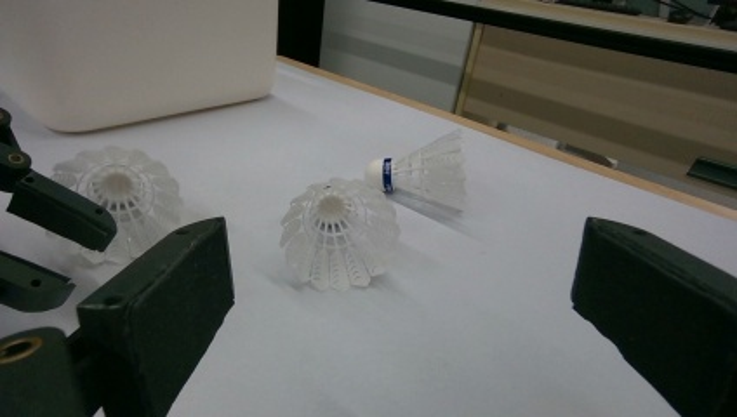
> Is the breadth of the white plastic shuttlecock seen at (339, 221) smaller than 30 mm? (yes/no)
no
